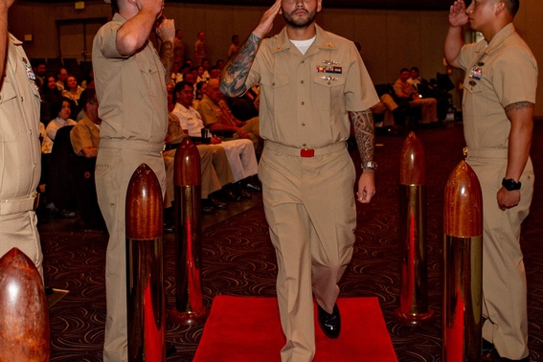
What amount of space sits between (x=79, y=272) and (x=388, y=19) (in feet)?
50.4

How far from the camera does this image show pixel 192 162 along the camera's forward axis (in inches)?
170

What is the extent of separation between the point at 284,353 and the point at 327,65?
1387 millimetres

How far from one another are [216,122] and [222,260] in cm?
393

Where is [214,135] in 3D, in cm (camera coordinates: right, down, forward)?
(-71, -58, 895)

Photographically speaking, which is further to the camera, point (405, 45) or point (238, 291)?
point (405, 45)

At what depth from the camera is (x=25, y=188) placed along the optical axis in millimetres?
2170

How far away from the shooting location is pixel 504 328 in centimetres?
336

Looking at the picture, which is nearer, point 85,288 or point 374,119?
point 85,288

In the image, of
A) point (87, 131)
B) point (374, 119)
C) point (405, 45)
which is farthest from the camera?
point (405, 45)

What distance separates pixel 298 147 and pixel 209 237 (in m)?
3.15

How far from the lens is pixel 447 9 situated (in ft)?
61.3

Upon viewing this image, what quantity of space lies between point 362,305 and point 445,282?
154cm

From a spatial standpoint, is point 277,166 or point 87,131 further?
point 87,131

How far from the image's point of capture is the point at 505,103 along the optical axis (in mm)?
3213

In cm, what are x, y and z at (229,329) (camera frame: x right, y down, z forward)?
(-23, 83, 399)

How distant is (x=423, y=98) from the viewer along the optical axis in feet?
56.5

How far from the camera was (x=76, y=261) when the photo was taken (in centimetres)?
565

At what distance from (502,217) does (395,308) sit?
3.95 feet

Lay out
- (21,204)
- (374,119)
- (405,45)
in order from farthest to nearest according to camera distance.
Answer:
(405,45), (374,119), (21,204)

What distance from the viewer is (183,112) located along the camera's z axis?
8311mm

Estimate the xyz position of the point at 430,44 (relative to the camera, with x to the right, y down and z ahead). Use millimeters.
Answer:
(4479, -3842, 19266)

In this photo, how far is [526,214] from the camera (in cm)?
334
